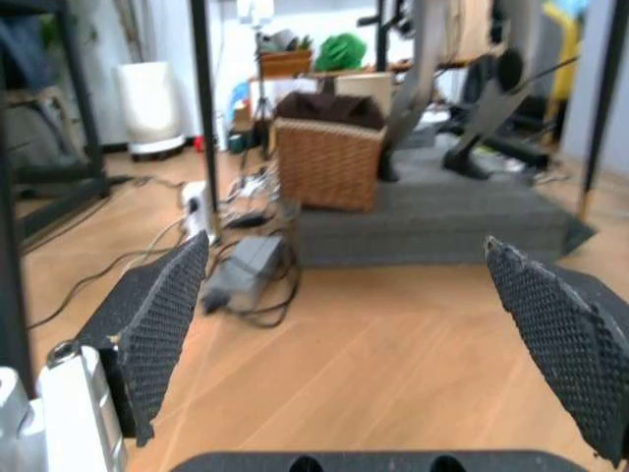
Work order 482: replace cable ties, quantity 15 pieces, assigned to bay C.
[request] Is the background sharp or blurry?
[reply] Somewhat blurry
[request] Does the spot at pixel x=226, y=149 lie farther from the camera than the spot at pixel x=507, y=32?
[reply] yes
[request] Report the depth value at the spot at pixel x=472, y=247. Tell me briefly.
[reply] About 918 millimetres from the camera.
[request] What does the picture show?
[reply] A gripper's two dark textured fingers frame a cluttered room with a wood-look floor, cables, a grey platform and a woven basket.
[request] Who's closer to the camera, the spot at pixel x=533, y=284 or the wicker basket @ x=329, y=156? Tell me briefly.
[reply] Looks like the spot at pixel x=533, y=284.
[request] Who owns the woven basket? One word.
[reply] Unknown
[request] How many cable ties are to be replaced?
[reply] The work order lists 15 pieces.
